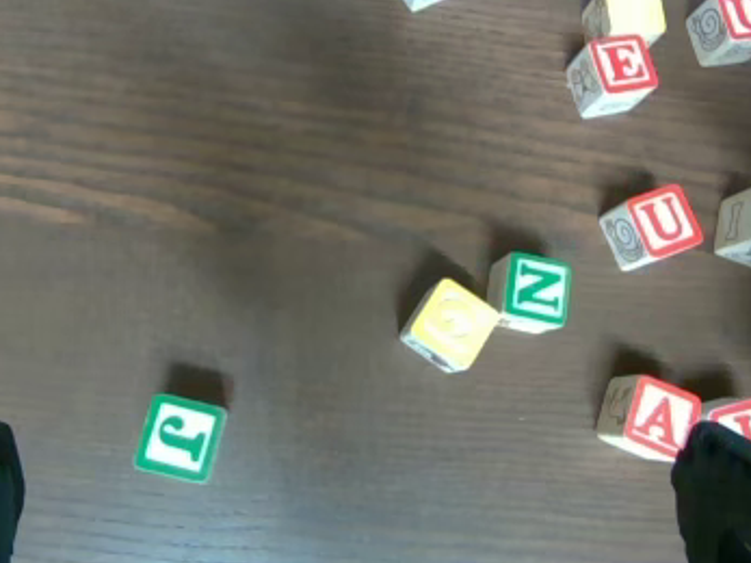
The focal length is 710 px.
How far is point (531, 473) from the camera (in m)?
0.32
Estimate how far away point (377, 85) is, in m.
0.37
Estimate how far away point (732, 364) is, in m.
0.34
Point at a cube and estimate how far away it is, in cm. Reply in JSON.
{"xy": [734, 22], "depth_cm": 36.4}
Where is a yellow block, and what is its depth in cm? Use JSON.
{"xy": [455, 321], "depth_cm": 30.7}
